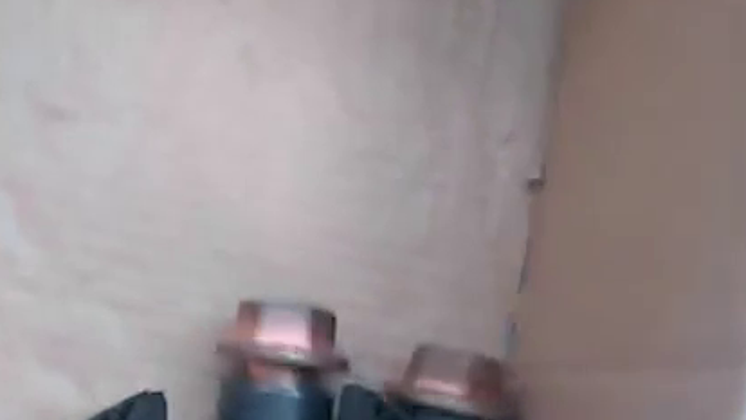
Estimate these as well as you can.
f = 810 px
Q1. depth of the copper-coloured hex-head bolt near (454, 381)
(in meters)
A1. ~0.125 m

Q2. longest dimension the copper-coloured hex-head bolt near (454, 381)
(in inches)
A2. ~0.6 in

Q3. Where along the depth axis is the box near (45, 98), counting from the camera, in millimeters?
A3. ~150 mm

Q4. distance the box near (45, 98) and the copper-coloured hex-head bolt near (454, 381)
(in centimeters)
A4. ~8.9 cm

